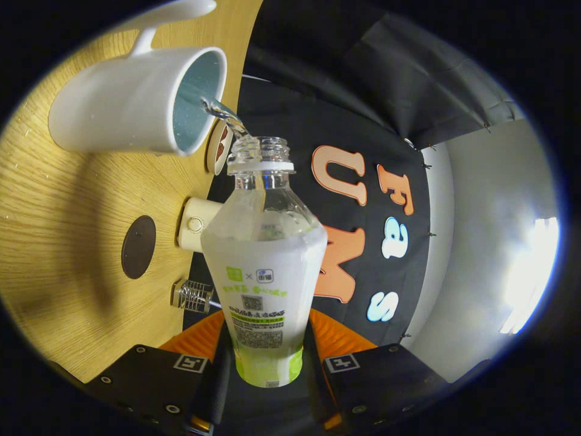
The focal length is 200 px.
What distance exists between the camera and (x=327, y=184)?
82.7 cm

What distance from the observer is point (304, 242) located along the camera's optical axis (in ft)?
0.25

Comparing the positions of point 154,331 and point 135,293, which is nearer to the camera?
point 135,293

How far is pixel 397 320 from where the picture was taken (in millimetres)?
933

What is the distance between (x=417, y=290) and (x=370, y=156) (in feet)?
3.37

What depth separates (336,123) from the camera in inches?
36.62

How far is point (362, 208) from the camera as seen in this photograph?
34.63 inches

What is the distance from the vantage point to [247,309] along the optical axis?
0.264ft

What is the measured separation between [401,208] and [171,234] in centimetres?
112.6

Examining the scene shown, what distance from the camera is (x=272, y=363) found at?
9.6 cm

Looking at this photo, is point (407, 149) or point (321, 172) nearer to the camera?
point (321, 172)

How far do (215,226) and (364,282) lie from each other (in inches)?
35.27

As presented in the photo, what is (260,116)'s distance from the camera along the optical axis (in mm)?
785

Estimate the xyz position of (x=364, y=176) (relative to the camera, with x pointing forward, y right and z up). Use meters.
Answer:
(0.930, 0.371, 0.238)

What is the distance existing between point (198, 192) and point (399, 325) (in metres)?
1.37

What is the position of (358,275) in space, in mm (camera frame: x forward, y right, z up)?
(812, 307, -285)

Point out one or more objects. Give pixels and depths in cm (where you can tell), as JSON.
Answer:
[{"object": "small cream round container", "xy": [195, 224], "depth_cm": 36.3}, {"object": "white mug", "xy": [137, 100]}, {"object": "clear plastic bottle", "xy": [264, 267]}, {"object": "dark round coaster", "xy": [138, 247], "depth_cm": 20.5}, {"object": "wooden table", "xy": [58, 241]}]
